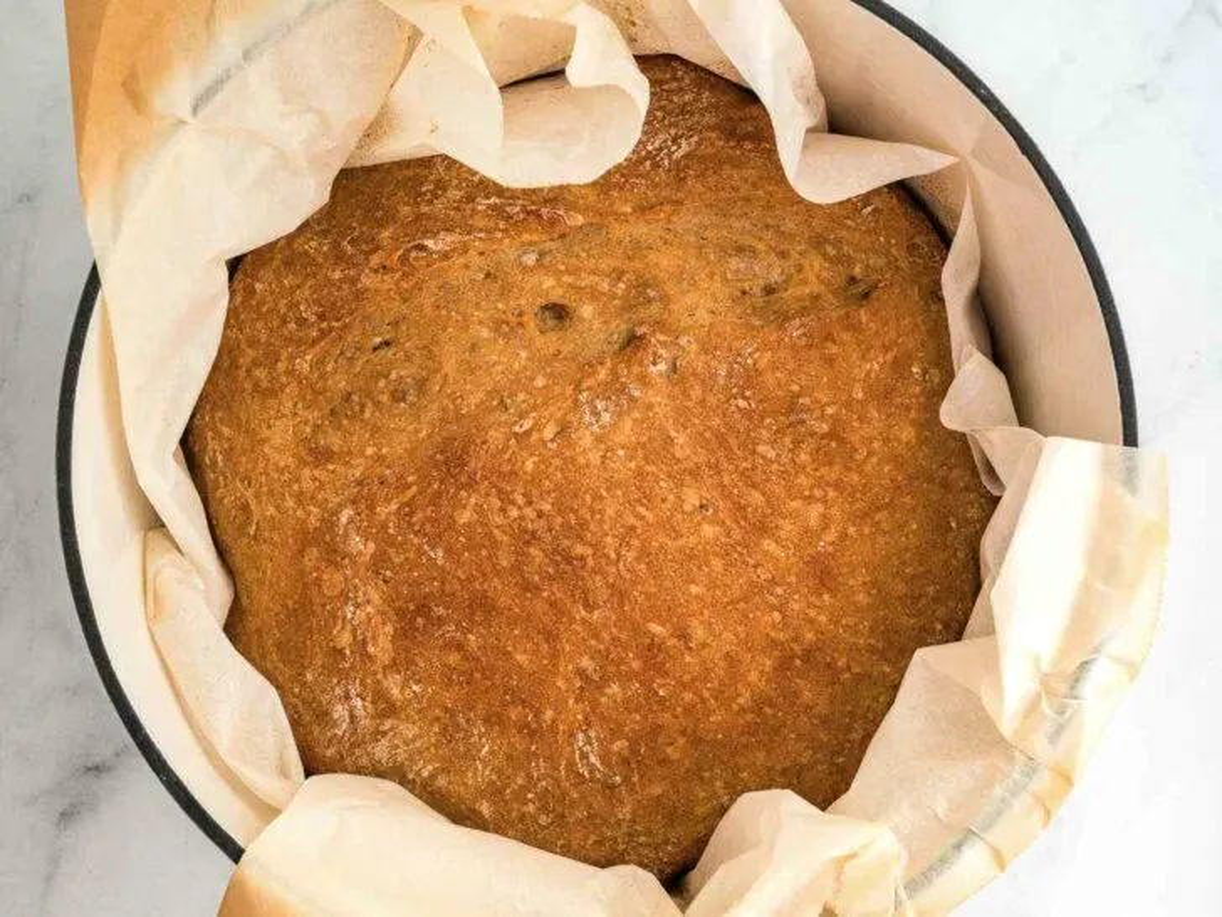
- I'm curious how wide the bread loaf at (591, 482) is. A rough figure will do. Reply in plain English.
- 0.21 metres wide.
